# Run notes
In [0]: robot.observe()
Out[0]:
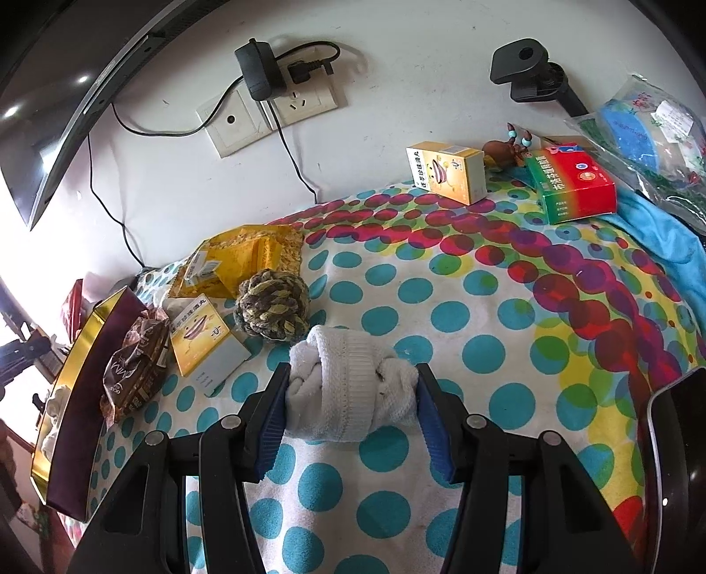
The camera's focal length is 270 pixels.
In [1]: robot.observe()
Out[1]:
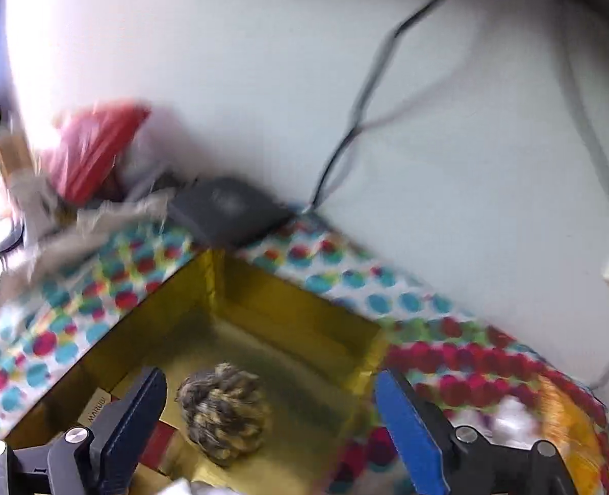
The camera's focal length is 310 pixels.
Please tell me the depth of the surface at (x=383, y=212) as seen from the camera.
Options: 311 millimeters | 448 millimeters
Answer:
311 millimeters
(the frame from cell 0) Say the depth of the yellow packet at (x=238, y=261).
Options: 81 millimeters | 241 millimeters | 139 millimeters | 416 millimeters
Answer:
241 millimeters
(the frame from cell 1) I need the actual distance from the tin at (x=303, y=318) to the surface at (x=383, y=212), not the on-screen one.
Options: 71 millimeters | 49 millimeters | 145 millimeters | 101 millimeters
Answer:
145 millimeters
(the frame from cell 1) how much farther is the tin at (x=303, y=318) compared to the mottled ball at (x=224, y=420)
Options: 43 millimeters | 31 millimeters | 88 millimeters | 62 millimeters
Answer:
88 millimeters
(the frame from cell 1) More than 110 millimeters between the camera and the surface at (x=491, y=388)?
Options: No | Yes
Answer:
Yes
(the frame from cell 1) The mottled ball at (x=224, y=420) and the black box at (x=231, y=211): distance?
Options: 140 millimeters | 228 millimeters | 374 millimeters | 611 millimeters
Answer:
228 millimeters
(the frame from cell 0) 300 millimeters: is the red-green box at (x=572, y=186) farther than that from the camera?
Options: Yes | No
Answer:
No
